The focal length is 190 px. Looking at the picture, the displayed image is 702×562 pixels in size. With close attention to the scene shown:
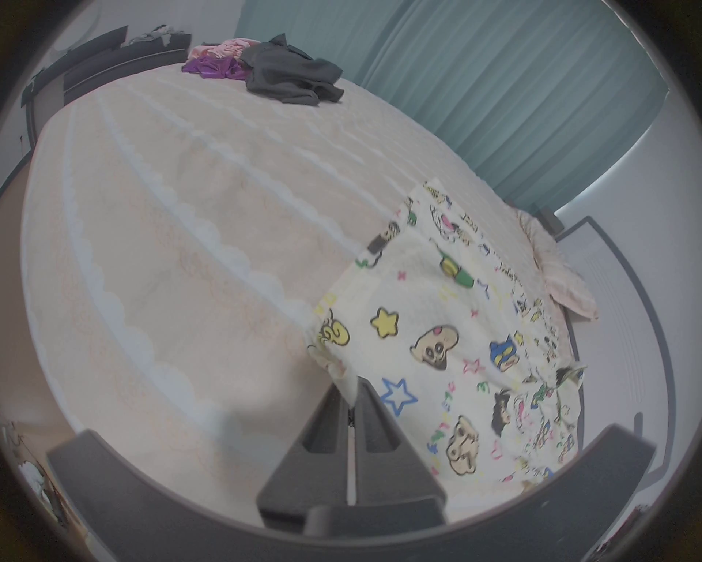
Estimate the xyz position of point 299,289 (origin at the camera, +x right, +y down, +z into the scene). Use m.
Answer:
(-0.032, 0.006, 0.121)

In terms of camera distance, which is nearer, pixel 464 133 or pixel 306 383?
pixel 306 383

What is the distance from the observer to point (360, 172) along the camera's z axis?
0.226m

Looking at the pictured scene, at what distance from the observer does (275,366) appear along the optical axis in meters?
0.092

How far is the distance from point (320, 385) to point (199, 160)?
21.4 centimetres

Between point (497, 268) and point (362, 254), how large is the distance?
284mm

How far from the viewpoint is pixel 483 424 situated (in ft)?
0.403

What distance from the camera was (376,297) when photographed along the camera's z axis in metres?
0.134

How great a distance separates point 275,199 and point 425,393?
0.618 ft

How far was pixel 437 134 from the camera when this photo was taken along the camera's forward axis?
3.474ft

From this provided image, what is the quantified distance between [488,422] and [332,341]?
0.173 metres

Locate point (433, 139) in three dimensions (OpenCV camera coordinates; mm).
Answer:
(412, -694, 751)

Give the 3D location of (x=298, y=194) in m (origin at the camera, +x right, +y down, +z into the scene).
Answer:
(-0.046, -0.078, 0.160)

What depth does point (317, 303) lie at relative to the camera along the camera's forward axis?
121mm

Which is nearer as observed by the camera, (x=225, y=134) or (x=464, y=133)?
(x=225, y=134)

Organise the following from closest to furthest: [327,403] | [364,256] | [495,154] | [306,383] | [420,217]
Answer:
[327,403] → [306,383] → [364,256] → [420,217] → [495,154]

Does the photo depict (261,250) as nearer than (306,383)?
No

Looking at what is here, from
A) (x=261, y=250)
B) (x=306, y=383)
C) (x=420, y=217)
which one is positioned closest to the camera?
(x=306, y=383)

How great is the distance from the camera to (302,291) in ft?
0.397

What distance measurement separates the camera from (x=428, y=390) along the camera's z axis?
11.6cm

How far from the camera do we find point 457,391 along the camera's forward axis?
126 millimetres

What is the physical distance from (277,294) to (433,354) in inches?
4.81

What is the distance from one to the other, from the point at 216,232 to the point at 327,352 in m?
0.108
